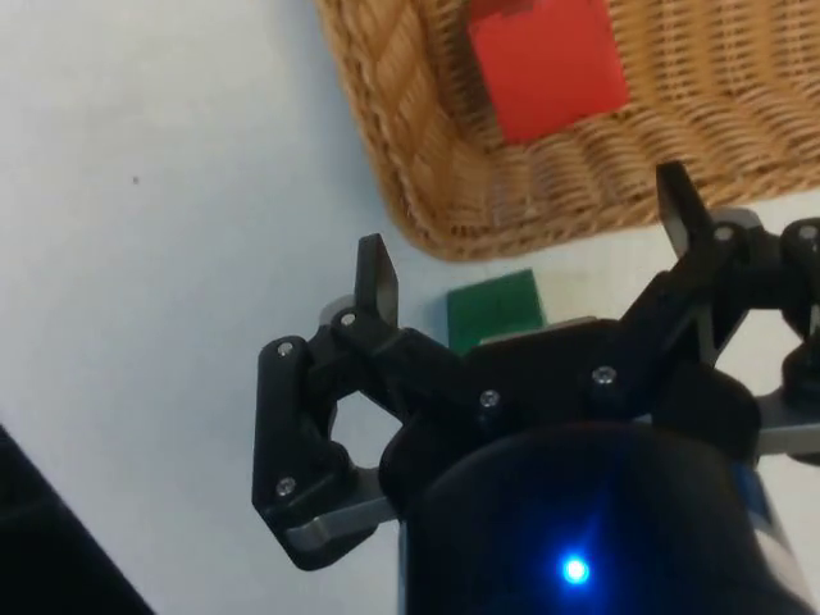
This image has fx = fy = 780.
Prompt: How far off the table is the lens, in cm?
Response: 36.1 centimeters

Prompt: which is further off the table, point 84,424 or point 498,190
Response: point 498,190

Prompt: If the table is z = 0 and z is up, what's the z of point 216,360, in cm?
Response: 0.0 centimeters

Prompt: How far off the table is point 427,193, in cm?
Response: 5.6 centimeters

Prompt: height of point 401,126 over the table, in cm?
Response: 5.5 centimeters

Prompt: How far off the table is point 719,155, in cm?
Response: 4.9 centimeters

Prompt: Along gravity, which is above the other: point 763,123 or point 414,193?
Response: point 414,193

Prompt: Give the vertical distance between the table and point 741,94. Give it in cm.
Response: 1.8 centimeters

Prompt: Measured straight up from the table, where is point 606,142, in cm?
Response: 2.5 centimeters

